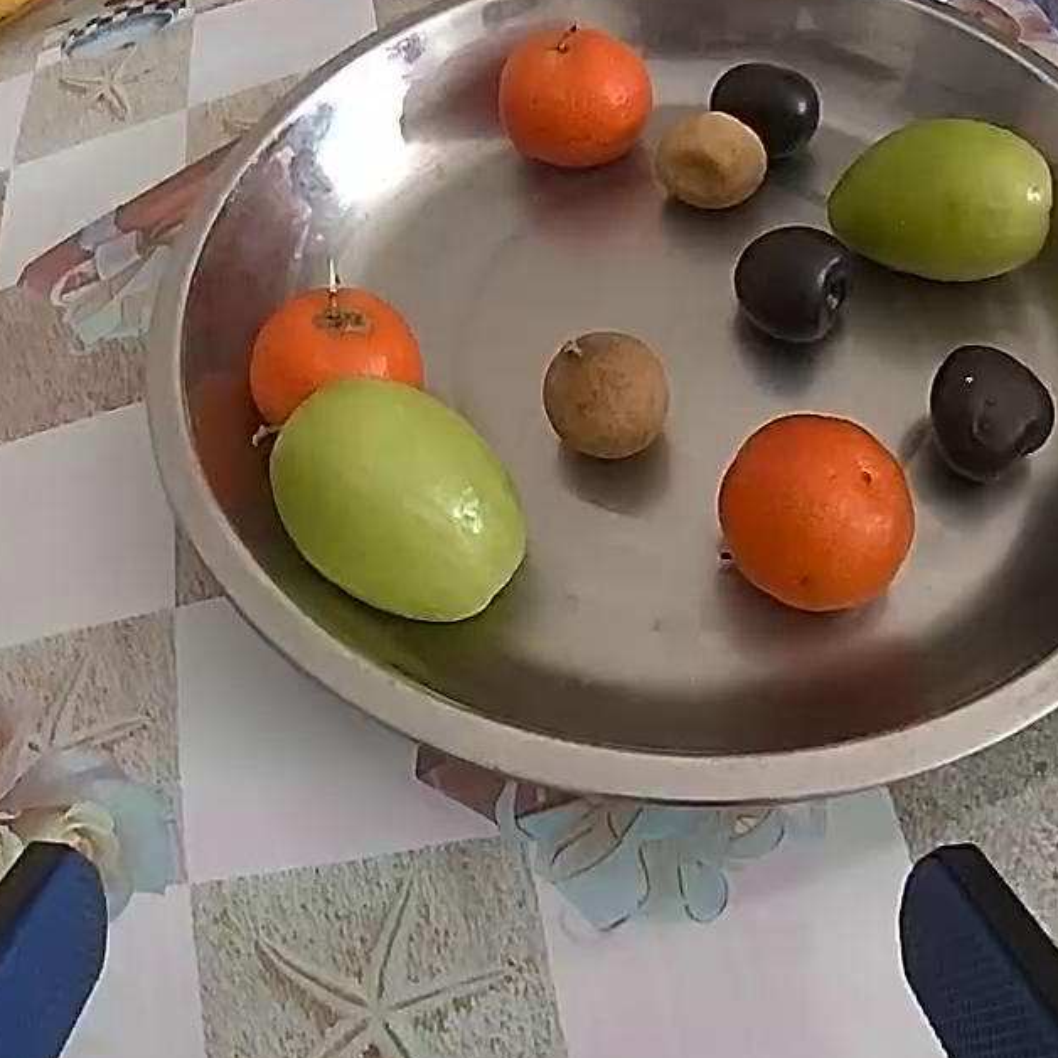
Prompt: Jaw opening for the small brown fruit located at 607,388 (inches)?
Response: approx. 1.0 in

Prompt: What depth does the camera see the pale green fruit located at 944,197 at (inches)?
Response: approx. 7.9 in

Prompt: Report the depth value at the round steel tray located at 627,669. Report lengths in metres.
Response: approx. 0.192 m

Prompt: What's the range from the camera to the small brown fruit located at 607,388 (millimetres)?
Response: approx. 199 mm

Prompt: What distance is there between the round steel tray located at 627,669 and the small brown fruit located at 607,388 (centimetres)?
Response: approx. 5.4 cm

